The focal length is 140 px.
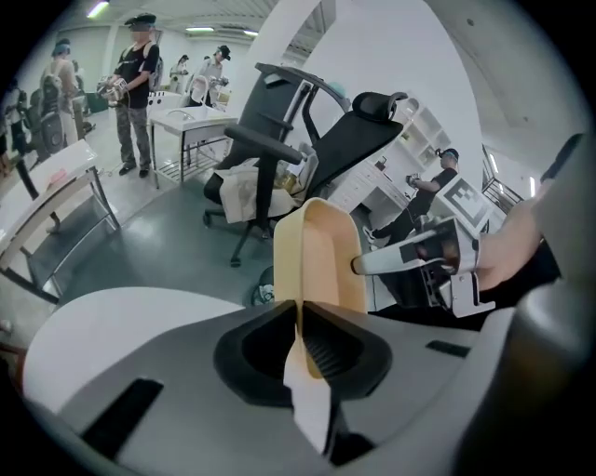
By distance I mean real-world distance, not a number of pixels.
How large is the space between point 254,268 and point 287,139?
0.918 metres

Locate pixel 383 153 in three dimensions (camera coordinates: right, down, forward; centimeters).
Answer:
(122.3, -118.0, 171.0)

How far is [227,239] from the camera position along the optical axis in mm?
898

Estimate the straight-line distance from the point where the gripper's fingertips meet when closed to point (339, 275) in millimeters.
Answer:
76

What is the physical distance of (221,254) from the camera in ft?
2.684

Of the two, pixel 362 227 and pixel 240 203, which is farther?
pixel 362 227

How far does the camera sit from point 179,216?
795mm

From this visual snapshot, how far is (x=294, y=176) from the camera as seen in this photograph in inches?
25.85

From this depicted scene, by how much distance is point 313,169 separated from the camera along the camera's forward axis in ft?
2.129

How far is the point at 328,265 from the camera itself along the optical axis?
0.560ft

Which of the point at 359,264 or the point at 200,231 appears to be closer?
the point at 359,264

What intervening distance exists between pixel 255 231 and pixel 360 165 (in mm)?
1502

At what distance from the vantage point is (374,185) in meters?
1.674

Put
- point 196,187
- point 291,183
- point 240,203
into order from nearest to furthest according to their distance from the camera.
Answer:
point 240,203, point 291,183, point 196,187

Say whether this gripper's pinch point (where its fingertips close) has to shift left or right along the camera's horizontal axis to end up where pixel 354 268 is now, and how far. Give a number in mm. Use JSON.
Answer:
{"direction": "right", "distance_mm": 58}

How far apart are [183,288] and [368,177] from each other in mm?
2109

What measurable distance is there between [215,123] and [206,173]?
0.476m

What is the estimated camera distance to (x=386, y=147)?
5.333 feet

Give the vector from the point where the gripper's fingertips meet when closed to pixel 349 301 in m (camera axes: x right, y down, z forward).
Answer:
(0.054, 0.029, 0.047)

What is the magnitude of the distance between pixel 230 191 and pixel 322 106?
85.1 centimetres

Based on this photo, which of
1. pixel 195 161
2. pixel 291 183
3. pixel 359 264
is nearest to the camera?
pixel 359 264

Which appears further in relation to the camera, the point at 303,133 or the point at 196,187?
the point at 196,187

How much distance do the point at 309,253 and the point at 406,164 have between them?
2488mm

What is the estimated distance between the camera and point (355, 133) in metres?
0.547

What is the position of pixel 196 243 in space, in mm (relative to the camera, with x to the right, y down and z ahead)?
(-647, 56, 773)

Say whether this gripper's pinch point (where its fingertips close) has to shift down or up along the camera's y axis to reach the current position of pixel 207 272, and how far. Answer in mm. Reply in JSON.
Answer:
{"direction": "down", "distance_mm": 170}

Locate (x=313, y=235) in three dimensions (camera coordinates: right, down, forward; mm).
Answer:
(17, 2, 167)
